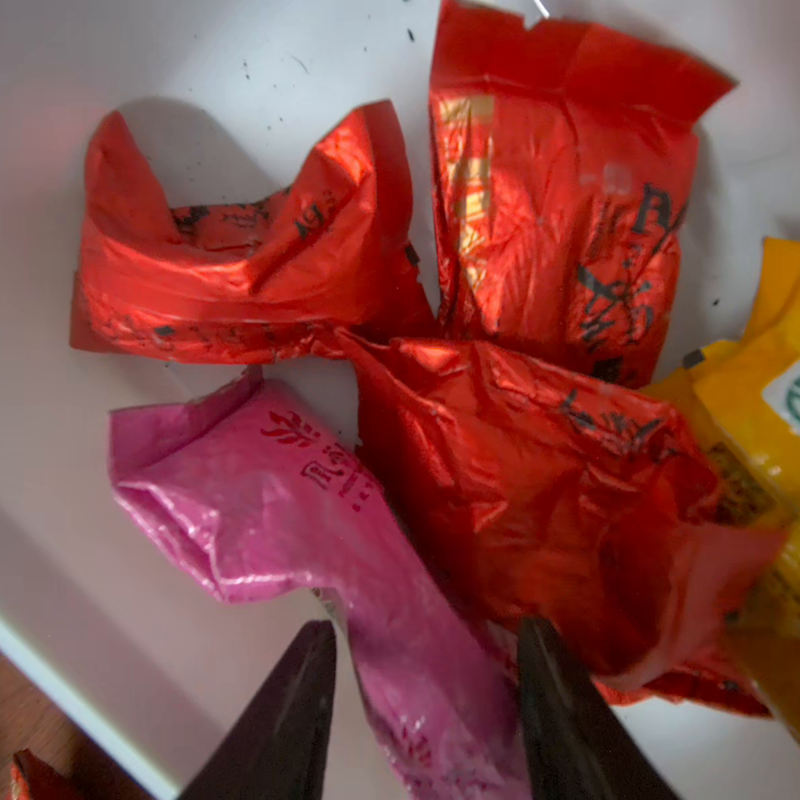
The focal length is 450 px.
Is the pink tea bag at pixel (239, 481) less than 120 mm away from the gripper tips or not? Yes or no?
Yes.
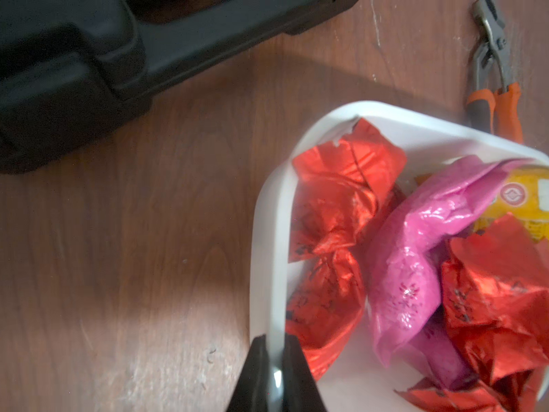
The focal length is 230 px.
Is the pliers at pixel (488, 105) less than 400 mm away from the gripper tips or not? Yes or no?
Yes.
